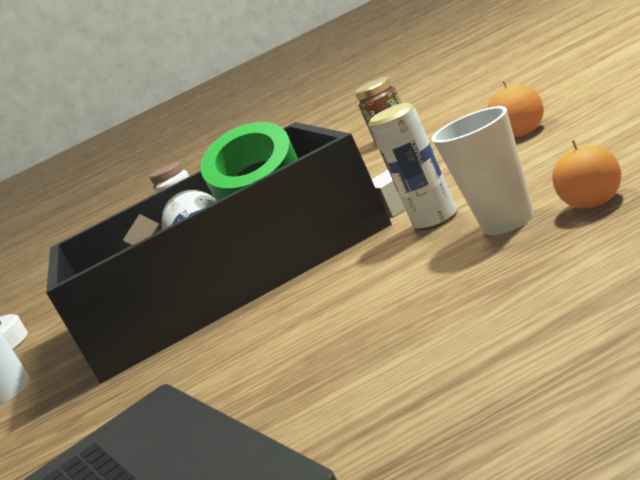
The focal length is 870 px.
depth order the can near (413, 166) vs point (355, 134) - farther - Point (355, 134).
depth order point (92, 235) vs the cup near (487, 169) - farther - Point (92, 235).
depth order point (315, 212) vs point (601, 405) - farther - Point (315, 212).
